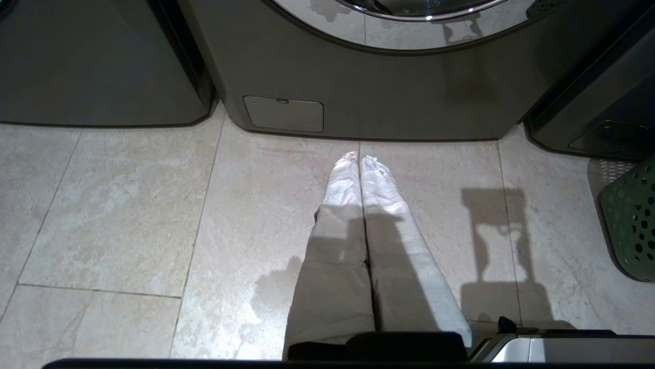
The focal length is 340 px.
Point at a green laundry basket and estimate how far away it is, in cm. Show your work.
Position in the image: (628, 193)
Edges: (627, 172), (627, 272)
Size in pixels = 272 - 172 = 100 px
Real size ≈ 19.5 cm
Distance = focal length * real size / size in pixels = 340 * 19.5 / 100 = 66.3 cm
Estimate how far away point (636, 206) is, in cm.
62.0
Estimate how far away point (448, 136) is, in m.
0.756
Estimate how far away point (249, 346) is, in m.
0.625
